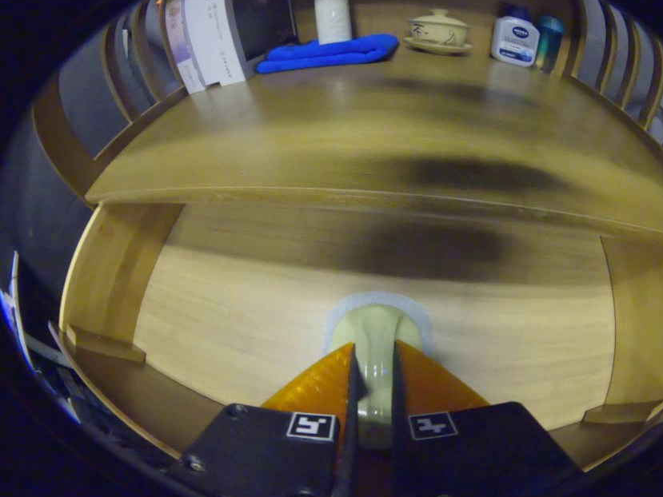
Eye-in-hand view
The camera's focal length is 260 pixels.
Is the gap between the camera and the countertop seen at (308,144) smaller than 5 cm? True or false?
false
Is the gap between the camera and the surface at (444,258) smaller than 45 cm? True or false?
true
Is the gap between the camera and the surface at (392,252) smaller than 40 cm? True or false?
true
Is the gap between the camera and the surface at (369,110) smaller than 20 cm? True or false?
true
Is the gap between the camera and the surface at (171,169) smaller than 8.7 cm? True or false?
false
